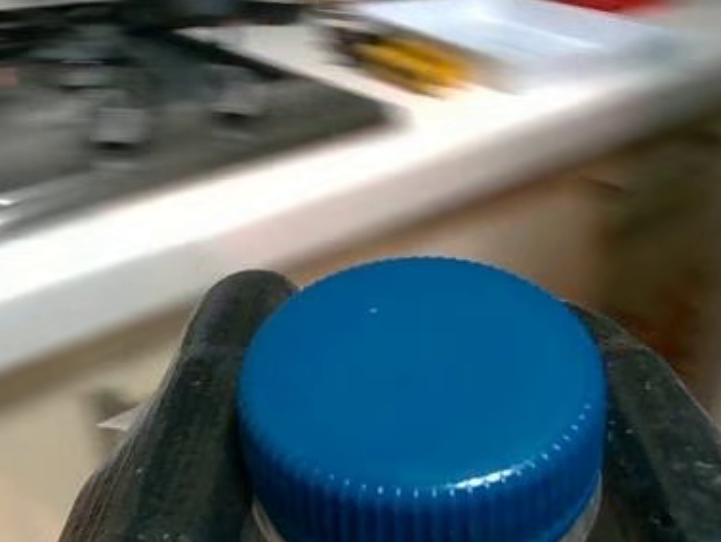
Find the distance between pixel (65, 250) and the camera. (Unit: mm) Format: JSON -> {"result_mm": 365}
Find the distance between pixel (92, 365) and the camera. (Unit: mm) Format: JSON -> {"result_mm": 381}
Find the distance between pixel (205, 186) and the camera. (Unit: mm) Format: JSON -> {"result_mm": 430}
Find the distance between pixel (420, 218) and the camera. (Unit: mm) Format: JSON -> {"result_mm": 509}
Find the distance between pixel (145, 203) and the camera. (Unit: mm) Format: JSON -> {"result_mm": 410}
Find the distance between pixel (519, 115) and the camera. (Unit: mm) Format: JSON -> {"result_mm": 558}
